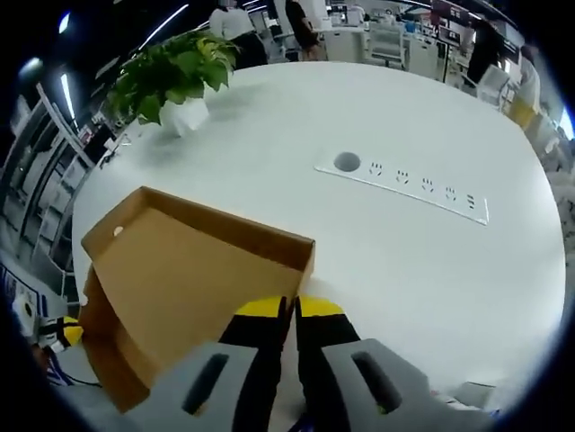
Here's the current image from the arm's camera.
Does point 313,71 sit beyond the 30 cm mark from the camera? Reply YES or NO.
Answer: YES
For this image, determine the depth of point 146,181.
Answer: 38.8 cm
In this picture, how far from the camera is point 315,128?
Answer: 33.0 cm
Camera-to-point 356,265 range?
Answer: 19.3 cm
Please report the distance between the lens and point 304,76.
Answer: 50.4 cm
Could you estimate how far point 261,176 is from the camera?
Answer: 29.1 cm
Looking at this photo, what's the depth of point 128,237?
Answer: 21.3 cm
